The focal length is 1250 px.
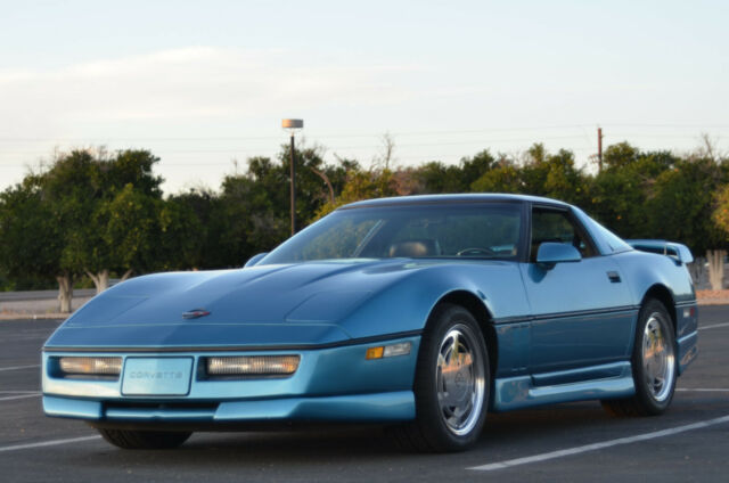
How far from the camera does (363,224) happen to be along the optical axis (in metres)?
8.18

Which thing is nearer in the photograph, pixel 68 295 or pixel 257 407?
pixel 257 407

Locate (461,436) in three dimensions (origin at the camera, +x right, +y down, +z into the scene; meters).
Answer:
(0.53, 1.07, 6.83)

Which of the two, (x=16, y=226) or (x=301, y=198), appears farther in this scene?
(x=301, y=198)

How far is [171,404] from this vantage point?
20.8ft

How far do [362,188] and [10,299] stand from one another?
28889mm

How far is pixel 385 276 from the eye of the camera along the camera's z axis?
22.3 feet

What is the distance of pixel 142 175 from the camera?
56.2 metres

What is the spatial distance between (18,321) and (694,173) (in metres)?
35.4

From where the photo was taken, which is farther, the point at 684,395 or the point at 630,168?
the point at 630,168

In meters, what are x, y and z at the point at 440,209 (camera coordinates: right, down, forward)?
(0.49, -0.21, 8.12)

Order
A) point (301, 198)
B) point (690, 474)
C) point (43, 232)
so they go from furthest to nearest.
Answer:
1. point (301, 198)
2. point (43, 232)
3. point (690, 474)

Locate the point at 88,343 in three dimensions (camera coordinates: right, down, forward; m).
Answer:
(-1.47, 0.54, 6.66)

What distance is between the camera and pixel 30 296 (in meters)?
71.1

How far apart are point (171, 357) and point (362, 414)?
1.01 m

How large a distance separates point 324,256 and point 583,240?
6.48 ft

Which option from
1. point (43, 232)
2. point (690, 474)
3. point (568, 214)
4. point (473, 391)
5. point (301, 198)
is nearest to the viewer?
point (690, 474)

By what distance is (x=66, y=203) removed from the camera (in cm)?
5166

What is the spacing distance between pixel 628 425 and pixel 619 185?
5630 cm

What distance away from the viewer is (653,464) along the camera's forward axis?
249 inches

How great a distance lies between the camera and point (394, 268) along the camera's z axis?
707 cm

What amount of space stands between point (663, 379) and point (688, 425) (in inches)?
39.8

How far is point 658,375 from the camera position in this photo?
9.02 meters
